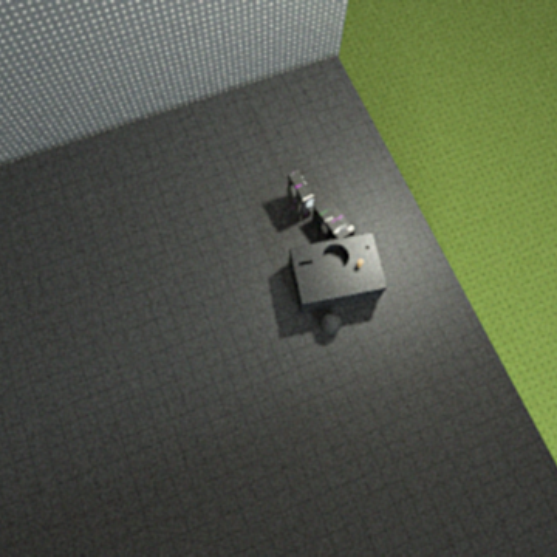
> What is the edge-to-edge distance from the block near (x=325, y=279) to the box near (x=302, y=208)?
~83 mm.
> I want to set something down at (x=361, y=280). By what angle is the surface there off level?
~0°.
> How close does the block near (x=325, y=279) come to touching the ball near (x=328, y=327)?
~12 mm.
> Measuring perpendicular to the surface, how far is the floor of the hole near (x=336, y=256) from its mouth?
~28 mm.
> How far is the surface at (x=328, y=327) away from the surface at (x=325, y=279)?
~90 mm.
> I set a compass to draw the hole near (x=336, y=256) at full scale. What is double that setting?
~51 mm.
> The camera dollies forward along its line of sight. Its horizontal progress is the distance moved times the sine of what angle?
~18°.
